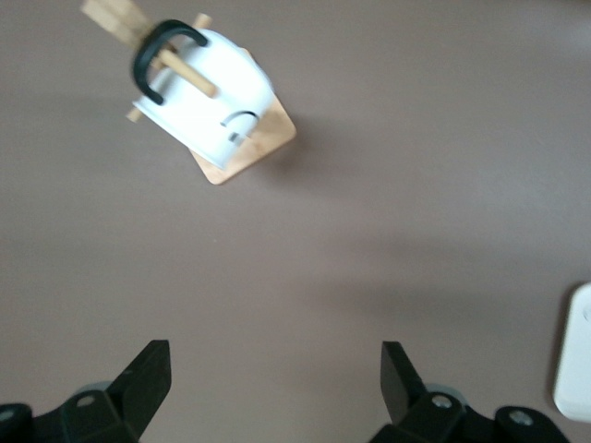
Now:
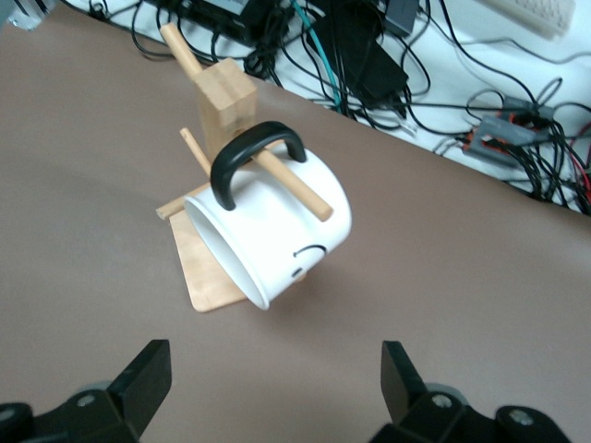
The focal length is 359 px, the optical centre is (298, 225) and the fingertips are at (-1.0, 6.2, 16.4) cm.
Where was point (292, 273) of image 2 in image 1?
[229, 139]
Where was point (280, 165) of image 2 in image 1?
[176, 60]
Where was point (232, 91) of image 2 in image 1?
[114, 11]
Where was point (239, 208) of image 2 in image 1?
[168, 100]
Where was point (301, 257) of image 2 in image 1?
[232, 124]
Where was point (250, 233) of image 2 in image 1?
[181, 117]
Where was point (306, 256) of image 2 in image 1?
[237, 122]
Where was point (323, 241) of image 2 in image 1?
[247, 107]
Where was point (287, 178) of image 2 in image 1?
[182, 70]
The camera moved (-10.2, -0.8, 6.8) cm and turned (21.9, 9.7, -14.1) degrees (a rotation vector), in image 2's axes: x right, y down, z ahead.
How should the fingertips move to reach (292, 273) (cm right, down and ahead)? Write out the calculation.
Same point in image 1: (229, 139)
Lens distortion: small
Without the rotation = (229, 139) rotated by (-21.9, -9.7, 14.1) degrees = (173, 254)
Shift in x = 173 - 292 = -119 px
Pixels from centre = 173 - 298 = -125 px
Depth = (focal length * move right - pixels from centre * move ahead) / shift = (359 * (-10.2) - (-125) * 6.8) / (-119) = (-3661.8 - (-850)) / (-119) = -2811.8 / (-119) = 23.6 cm
Right of the camera = (x - centre x) * depth / focal length = (292 - 298) * 23.6 / 359 = -0.4 cm
Down from the camera = (y - centre y) * depth / focal length = (273 - 225) * 23.6 / 359 = 3.2 cm
Offset = (right, down, depth) - fingertips = (-0.4, 3.2, 23.6) - (-1.0, 6.2, 16.4) = (0.6, -3.0, 7.2) cm
Would closing now pinch that exact spot? no
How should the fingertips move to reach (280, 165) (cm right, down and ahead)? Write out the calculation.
Same point in image 1: (176, 60)
Lens distortion: small
Without the rotation = (176, 60) rotated by (-21.9, -9.7, 14.1) degrees = (148, 171)
Shift in x = 148 - 280 = -132 px
Pixels from centre = 148 - 298 = -150 px
Depth = (focal length * move right - pixels from centre * move ahead) / shift = (359 * (-10.2) - (-150) * 6.8) / (-132) = (-3661.8 - (-1020)) / (-132) = -2641.8 / (-132) = 20.0 cm
Right of the camera = (x - centre x) * depth / focal length = (280 - 298) * 20.0 / 359 = -1.0 cm
Down from the camera = (y - centre y) * depth / focal length = (165 - 225) * 20.0 / 359 = -3.3 cm
Offset = (right, down, depth) - fingertips = (-1.0, -3.3, 20.0) - (-1.0, 6.2, 16.4) = (0.0, -9.5, 3.6) cm
Would closing now pinch that exact spot? no
